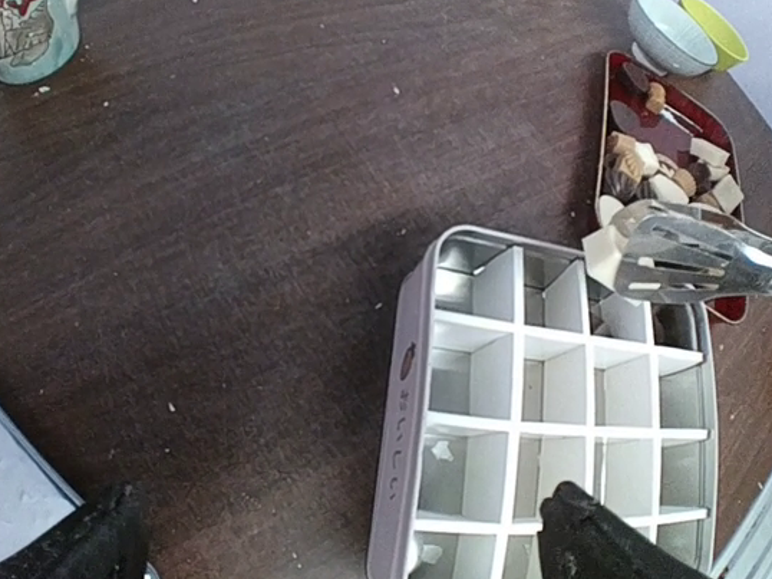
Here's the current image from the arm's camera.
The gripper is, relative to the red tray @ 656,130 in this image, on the left.
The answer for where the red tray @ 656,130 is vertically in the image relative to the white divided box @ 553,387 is up.
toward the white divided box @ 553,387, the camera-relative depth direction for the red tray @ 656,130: closer
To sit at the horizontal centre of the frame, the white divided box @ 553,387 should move left.
